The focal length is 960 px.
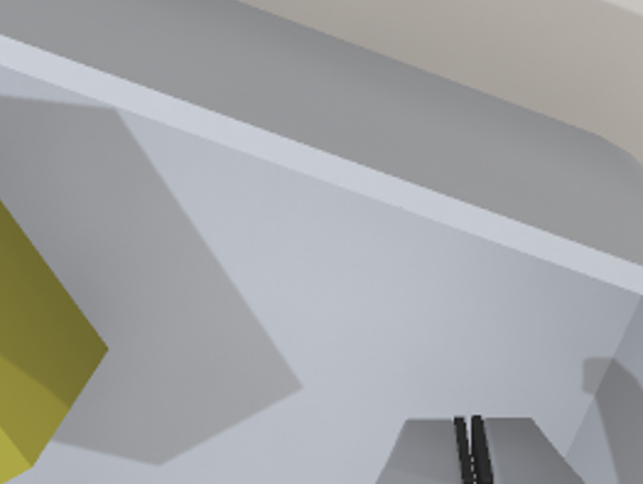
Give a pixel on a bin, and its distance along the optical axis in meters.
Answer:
(187,300), 0.161 meters

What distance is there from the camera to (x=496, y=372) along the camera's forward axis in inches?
6.34

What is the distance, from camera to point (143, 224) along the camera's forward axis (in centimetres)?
15.7

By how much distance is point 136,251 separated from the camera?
0.158 metres

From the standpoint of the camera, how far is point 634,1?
142 millimetres

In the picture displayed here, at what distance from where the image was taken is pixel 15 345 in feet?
0.464

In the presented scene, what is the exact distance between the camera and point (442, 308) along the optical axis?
158mm
